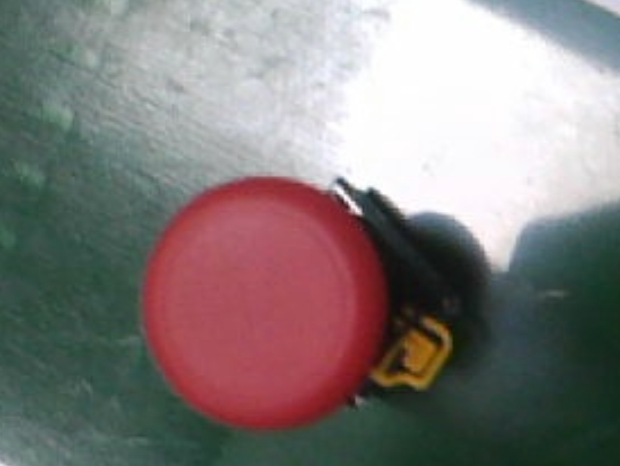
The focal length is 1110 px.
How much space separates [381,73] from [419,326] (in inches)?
2.18

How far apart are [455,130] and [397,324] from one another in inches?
1.74

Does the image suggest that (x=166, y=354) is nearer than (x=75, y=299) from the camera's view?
Yes

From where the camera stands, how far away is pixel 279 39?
0.805 ft

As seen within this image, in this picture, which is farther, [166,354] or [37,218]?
[37,218]

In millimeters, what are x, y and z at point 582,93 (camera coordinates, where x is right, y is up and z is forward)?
(57, 29, 228)

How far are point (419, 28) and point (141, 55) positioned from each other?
0.062 meters

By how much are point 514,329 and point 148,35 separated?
0.103m

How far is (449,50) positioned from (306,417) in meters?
0.106

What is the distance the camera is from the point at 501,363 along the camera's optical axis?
23.1cm

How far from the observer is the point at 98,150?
0.255 metres

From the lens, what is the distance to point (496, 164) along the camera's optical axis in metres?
0.232

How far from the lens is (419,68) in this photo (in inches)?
9.33

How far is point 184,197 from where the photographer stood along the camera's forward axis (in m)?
0.250

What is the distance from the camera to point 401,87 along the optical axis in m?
0.238

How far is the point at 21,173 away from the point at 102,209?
2.1 cm

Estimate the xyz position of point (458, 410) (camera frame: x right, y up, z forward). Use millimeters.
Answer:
(31, -38, 234)

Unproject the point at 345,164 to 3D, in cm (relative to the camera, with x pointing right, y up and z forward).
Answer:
(0.8, 1.5, 24.1)

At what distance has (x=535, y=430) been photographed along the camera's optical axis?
229 millimetres

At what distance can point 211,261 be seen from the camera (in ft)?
0.517
